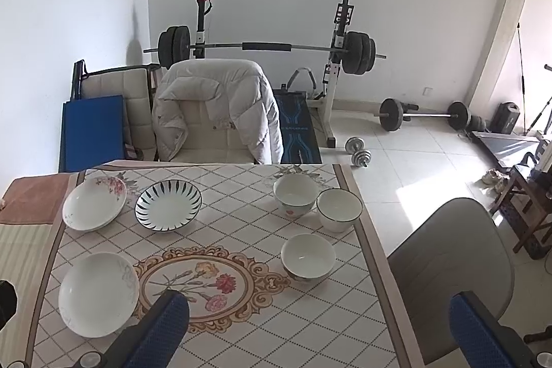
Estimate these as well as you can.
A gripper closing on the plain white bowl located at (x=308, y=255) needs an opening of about 11.9 cm.
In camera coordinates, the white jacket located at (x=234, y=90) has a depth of 125.5 cm.
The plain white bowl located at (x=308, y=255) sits 69.1 cm from the camera.
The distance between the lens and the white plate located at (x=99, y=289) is 55.0 cm.
